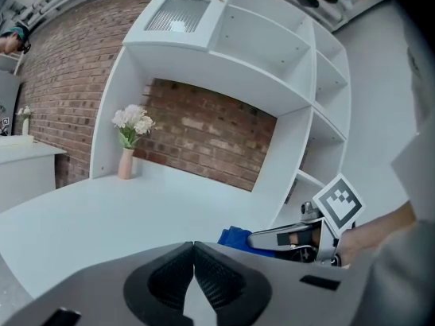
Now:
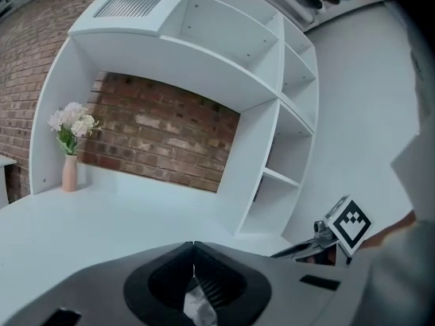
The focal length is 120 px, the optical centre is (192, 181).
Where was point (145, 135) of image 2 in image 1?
[190, 135]
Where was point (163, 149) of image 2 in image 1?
[205, 149]
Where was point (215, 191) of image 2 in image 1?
[250, 190]
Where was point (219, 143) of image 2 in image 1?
[256, 145]
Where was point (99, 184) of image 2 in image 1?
[148, 176]
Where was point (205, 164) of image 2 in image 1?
[242, 164]
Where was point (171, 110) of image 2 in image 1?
[213, 113]
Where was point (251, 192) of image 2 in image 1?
[284, 194]
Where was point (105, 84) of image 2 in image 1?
[153, 89]
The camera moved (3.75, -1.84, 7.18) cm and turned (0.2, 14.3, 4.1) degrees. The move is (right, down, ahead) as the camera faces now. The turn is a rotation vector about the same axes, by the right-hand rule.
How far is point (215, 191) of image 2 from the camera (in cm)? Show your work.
Match in image 1: (250, 190)
Lens distortion: small
Corrected for the turn = (250, 190) rotated by (-0.2, -14.3, -4.1) degrees = (217, 187)
Disparity in y = 187 − 191 = -4 px, too small to triangulate
Depth by eye ≈ 68.5 cm
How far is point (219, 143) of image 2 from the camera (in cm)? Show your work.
Match in image 1: (256, 145)
Lens distortion: too large to triangulate
Depth by eye ≈ 61.8 cm
